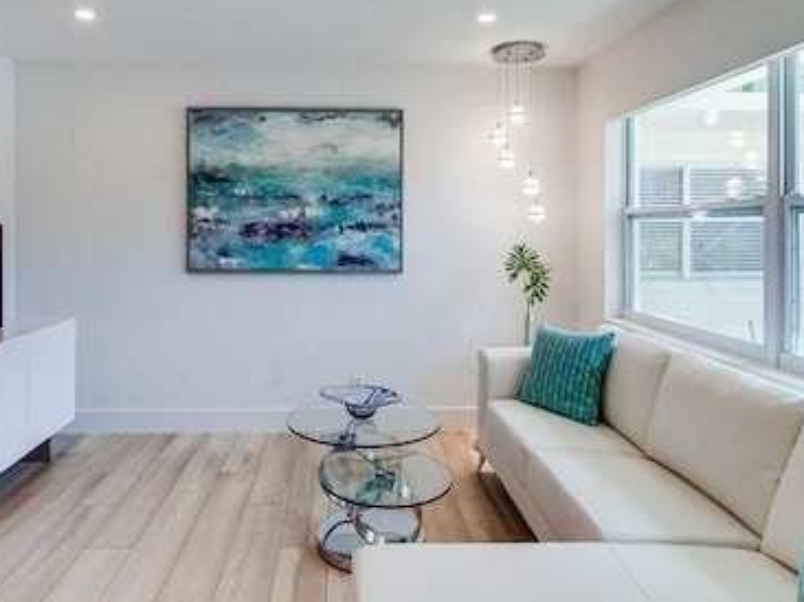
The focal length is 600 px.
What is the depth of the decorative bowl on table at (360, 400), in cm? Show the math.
Opposite edges: (319, 390), (398, 401)
True size ≈ 39.7 cm
Size in the image = √((398 - 319)² + (401 - 390)²) = 80 px
Depth = focal length × true size / size in the image = 600 × 39.7 / 80 = 297.8 cm
